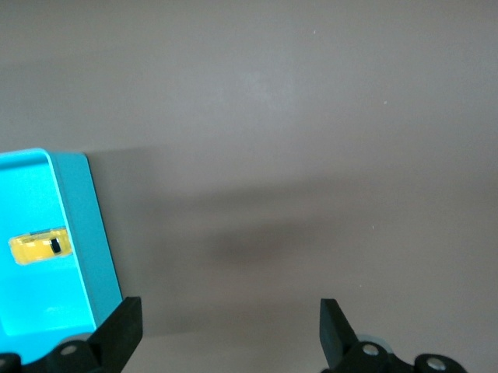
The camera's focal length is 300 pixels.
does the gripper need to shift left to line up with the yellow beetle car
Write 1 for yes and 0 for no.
1
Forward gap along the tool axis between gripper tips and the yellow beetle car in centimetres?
28 cm
